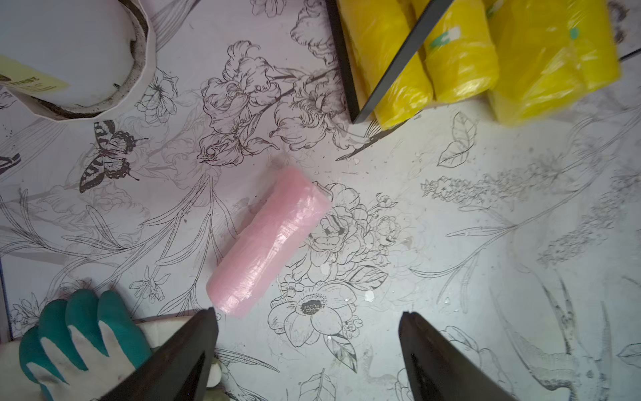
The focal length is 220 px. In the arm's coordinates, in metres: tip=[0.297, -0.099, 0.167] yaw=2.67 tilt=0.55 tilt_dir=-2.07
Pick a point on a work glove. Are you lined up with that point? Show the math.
Work glove: pixel (69, 343)
Spot straight below the gripper: (307, 257)
Offset right in the picture ≈ -0.229 m
Offset up in the picture ≈ -0.072 m
Picture right, in the arm's axes = (cos(yaw), sin(yaw)) = (cos(2.67), sin(2.67)) = (-0.891, 0.454)
Picture up, in the arm's axes = (-sin(yaw), cos(yaw)) = (-0.454, -0.891)
Move = offset right × picture right + offset up × picture up = -0.229 × (-0.891, 0.454) + (-0.072) × (-0.454, -0.891) = (0.237, -0.040) m
New position = tip + move = (0.297, -0.099) + (0.237, -0.040) = (0.534, -0.139) m
Distance to move = √(0.237² + (-0.040)²) = 0.240 m
Lined up (within 0.02 m)? 0.240 ≥ 0.02, so no
